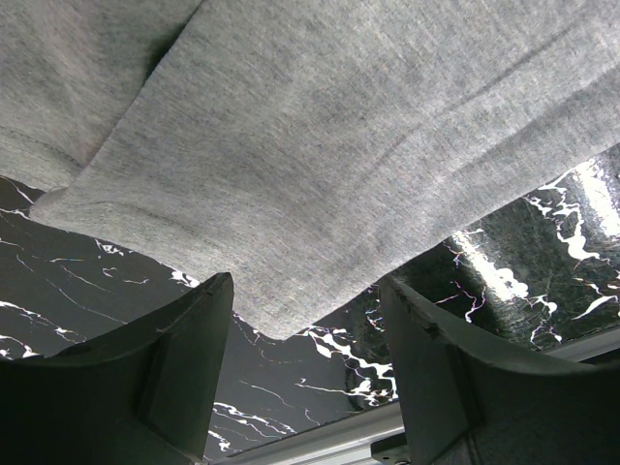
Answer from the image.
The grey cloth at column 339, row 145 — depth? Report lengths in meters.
0.142 m

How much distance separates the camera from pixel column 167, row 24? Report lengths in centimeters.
11.0 cm

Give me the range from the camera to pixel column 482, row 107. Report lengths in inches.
5.2 in

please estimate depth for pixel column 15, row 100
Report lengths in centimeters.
13.2 cm

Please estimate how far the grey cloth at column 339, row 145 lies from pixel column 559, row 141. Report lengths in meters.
0.081 m

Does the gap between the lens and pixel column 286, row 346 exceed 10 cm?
yes

